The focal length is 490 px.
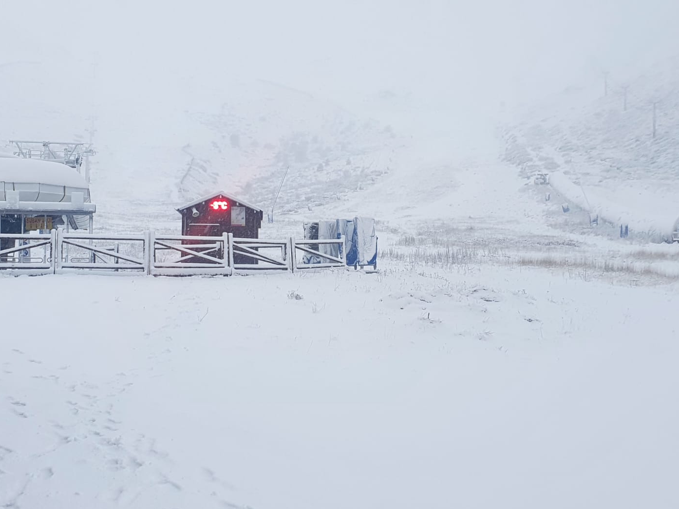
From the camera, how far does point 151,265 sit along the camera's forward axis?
14.5 m

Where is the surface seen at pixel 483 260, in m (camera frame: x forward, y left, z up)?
(21.94, -6.45, -0.28)

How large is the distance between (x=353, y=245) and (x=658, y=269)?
1253 centimetres

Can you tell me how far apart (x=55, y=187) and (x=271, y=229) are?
67.3 ft

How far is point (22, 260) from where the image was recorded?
22200 millimetres

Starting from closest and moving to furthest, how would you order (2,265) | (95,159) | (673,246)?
(2,265) < (673,246) < (95,159)

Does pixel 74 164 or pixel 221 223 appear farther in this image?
pixel 74 164

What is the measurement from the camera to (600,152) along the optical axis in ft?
241

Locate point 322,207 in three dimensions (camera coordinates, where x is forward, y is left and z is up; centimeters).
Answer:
(6342, 226, 613)

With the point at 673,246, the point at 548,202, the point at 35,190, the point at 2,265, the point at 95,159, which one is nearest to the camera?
the point at 2,265

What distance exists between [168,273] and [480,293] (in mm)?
9053

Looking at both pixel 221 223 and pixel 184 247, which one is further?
pixel 221 223

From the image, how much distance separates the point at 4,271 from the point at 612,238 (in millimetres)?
40169

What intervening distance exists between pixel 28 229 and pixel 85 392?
1704 cm

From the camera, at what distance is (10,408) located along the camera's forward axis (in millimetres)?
5131

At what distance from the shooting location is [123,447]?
4.44 meters

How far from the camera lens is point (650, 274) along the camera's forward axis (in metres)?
18.1

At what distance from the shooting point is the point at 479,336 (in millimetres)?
8743

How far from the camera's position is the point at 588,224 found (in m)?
45.0

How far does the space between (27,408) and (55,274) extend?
9599mm

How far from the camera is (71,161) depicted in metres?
37.1

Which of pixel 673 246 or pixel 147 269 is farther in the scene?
pixel 673 246

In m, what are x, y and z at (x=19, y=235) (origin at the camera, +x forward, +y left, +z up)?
(13.25, 8.75, 0.53)
